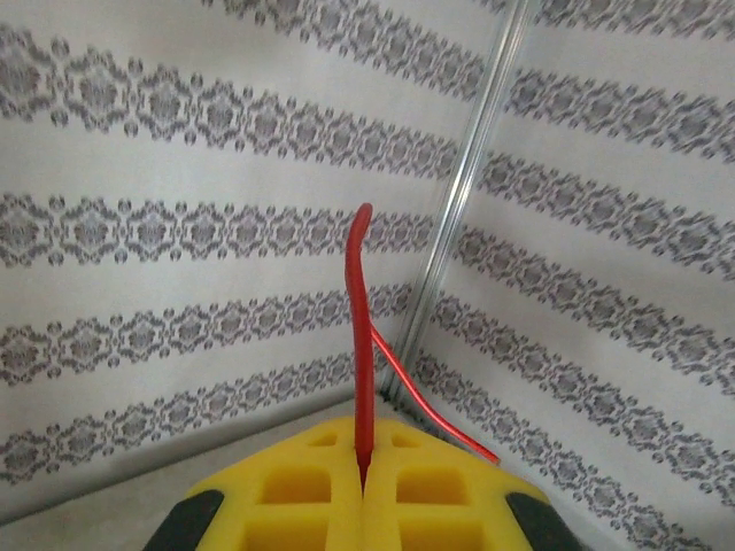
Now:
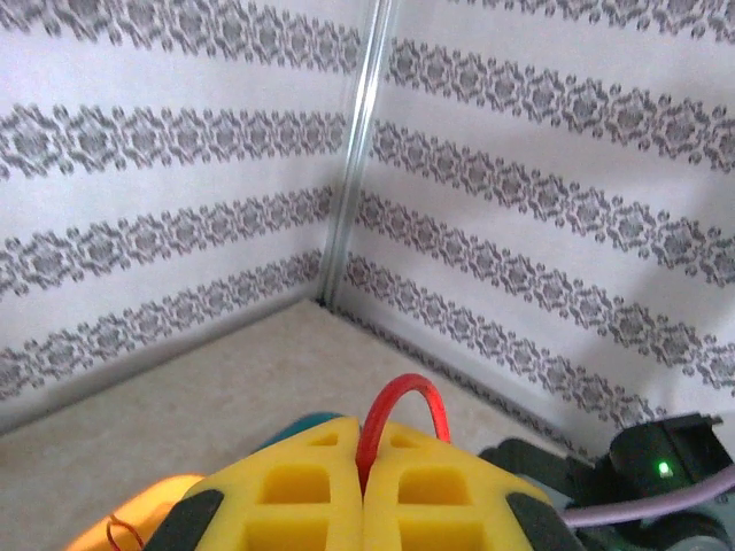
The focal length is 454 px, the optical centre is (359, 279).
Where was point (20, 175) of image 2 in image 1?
[135, 259]
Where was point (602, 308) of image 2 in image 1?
[707, 460]
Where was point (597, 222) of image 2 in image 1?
[704, 362]
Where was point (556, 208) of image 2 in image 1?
[654, 340]
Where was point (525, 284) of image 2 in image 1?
[612, 415]
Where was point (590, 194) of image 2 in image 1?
[697, 331]
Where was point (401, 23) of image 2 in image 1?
[499, 138]
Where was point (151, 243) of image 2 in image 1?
[234, 327]
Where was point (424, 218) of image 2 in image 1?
[504, 328]
